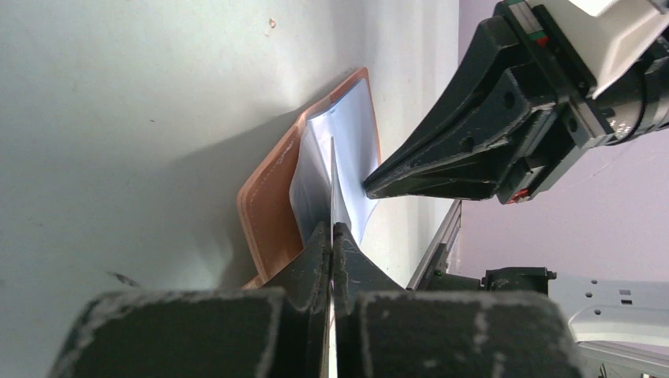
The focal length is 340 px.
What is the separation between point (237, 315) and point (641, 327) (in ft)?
1.42

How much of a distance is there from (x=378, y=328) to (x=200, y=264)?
0.11m

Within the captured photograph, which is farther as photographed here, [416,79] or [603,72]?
[416,79]

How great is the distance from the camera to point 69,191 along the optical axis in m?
0.08

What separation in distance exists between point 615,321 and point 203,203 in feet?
1.32

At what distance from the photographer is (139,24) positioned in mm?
97

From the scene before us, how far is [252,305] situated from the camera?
1.29 inches

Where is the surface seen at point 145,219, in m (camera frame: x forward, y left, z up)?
(0.102, 0.058, -0.009)

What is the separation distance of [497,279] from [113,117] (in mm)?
437

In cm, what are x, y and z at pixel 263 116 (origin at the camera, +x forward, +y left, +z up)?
(14.7, 3.2, 3.2)

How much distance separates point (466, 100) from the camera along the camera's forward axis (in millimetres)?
172

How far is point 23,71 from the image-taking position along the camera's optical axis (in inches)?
2.95

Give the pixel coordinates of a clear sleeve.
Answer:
(347,134)

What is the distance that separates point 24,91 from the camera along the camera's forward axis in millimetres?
75

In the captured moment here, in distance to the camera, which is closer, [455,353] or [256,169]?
[455,353]

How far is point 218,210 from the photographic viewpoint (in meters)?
0.13

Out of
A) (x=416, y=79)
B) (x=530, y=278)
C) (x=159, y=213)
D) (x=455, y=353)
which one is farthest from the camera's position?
(x=530, y=278)

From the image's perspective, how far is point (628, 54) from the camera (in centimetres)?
12.3
